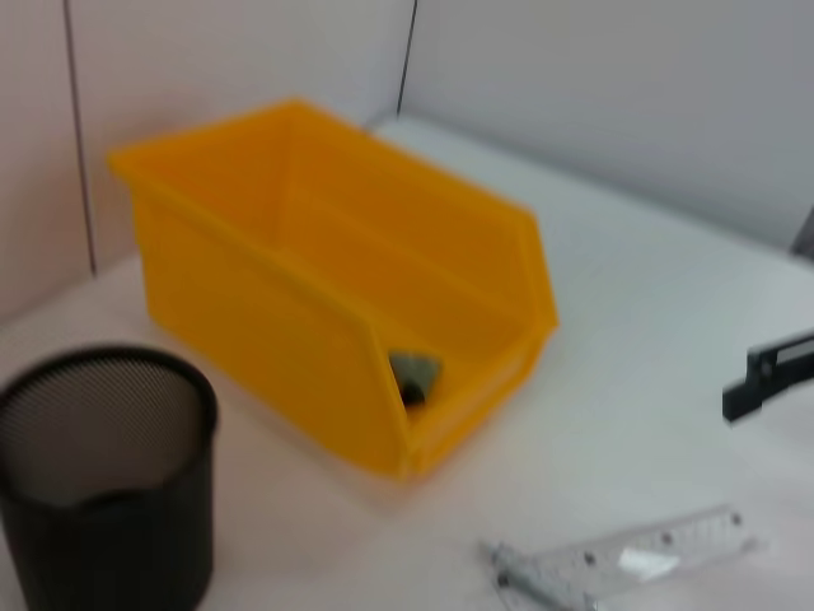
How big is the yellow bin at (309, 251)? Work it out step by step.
Physical span ≈ 24.2 cm
Edges: (129, 185), (523, 378)
Apparent span = √((523 - 129)² + (378 - 185)²) = 439 px
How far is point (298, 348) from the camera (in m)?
0.38
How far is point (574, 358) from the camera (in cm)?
52.2
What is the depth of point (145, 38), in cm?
46.5
